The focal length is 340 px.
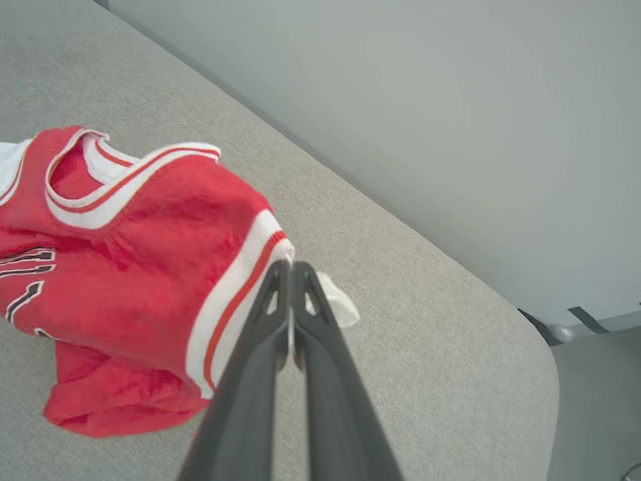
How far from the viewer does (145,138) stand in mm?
337

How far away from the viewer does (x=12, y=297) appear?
176mm

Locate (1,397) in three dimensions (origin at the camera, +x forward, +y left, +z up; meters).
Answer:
(0.215, 0.232, -0.116)

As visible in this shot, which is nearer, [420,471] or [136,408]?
[136,408]

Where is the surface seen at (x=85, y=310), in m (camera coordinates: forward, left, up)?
(0.153, 0.115, -0.035)

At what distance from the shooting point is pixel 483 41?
0.394 meters

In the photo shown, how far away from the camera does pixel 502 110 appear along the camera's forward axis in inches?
17.08

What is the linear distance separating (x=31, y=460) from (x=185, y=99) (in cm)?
37.3

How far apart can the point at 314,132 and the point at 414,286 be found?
350 millimetres

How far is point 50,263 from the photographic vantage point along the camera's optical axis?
0.188 metres

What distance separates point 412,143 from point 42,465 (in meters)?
0.552

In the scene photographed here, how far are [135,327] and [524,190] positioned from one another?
1.663ft

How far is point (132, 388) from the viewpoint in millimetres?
206

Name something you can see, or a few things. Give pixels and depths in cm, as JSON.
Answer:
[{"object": "pale wall", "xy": [459, 130], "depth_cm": 47.9}]

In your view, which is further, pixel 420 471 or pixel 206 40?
pixel 206 40

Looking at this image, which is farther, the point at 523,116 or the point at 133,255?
the point at 523,116

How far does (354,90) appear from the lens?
0.517m

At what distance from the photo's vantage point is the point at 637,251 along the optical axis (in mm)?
464
